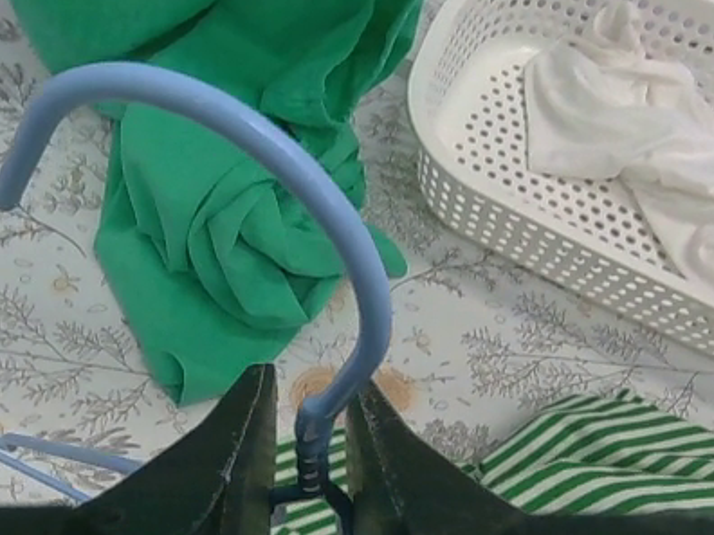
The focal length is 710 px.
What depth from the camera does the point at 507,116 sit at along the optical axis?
54.4 cm

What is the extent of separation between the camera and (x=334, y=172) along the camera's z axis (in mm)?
460

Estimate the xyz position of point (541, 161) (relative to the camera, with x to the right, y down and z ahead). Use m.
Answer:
(0.132, -0.076, 0.520)

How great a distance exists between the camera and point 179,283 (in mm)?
423

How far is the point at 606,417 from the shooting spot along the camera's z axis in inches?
16.28

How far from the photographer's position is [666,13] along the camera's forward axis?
0.53m

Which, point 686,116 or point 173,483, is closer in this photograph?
point 173,483

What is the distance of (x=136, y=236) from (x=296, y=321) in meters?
0.11

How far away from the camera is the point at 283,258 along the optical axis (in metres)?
0.39

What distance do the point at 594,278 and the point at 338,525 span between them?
218 mm

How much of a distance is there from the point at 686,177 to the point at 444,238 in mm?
164

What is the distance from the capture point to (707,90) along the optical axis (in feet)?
1.82

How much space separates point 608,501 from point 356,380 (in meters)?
0.27

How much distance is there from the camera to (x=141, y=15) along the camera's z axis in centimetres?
40.8

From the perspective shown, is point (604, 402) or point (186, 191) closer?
point (186, 191)

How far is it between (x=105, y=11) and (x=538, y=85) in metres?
0.31

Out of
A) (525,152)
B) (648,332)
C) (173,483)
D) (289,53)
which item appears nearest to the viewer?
(173,483)

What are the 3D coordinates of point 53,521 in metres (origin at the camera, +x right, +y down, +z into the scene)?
(-0.015, 0.012, 0.033)

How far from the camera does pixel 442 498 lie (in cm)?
8.1

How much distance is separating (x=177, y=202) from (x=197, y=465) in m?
0.31

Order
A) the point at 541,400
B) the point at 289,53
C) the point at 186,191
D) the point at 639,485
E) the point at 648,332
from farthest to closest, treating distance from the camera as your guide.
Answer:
the point at 648,332 > the point at 541,400 > the point at 289,53 > the point at 186,191 > the point at 639,485

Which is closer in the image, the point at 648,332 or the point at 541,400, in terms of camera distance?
the point at 541,400

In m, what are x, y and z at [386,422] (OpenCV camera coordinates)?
(0.005, 0.024, 0.110)
